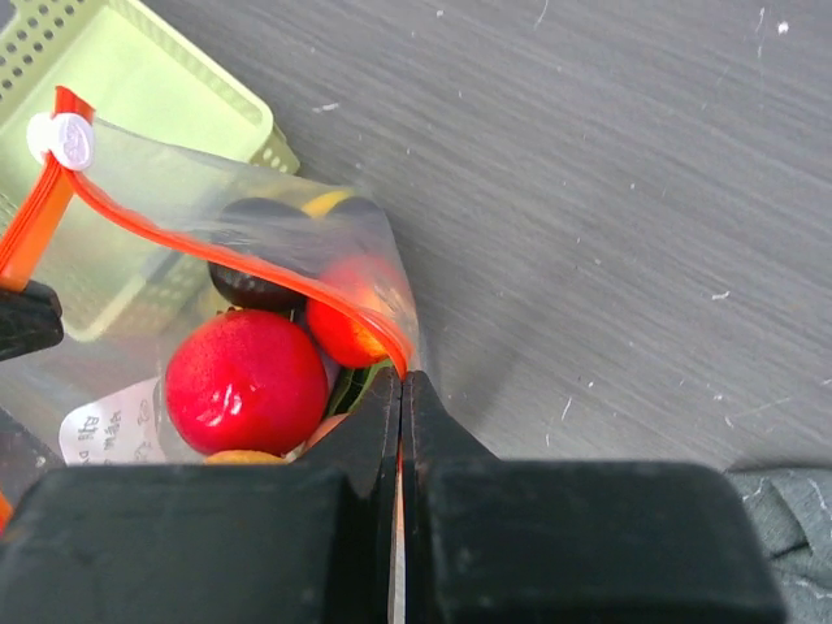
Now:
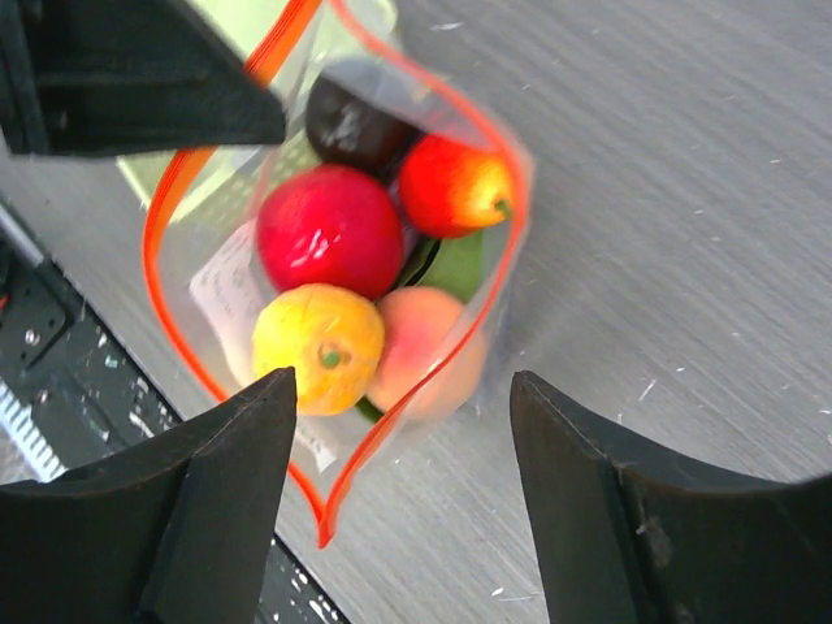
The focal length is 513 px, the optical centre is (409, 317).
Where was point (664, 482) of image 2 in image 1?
on the gripper
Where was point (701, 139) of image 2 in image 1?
[568, 176]
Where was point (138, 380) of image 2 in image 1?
hidden
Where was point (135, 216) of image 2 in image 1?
hidden
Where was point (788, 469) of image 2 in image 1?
[699, 456]
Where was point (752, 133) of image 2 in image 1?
[609, 164]
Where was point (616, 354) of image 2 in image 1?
[533, 380]
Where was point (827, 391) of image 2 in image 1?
[716, 380]
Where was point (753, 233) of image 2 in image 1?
[628, 251]
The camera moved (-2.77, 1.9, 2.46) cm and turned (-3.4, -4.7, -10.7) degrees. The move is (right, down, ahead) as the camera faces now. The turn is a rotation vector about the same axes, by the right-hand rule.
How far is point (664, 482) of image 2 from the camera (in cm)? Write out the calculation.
Same point in image 1: it moves with the camera, so can't triangulate
Estimated depth ≈ 6.6 cm
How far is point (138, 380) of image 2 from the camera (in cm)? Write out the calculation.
Same point in image 1: hidden, so can't triangulate
Estimated depth ≈ 42.8 cm
